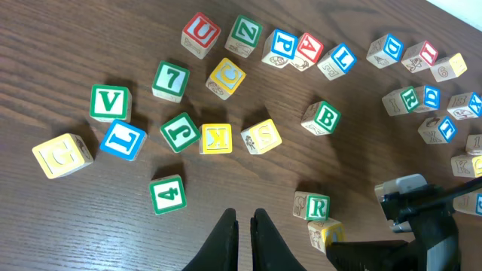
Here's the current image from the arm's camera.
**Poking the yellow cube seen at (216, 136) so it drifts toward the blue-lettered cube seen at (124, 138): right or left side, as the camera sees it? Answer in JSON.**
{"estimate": "right"}

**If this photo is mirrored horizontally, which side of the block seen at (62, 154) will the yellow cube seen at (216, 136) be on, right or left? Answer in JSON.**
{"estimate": "left"}

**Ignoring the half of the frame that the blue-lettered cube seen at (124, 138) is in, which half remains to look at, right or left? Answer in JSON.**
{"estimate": "right"}

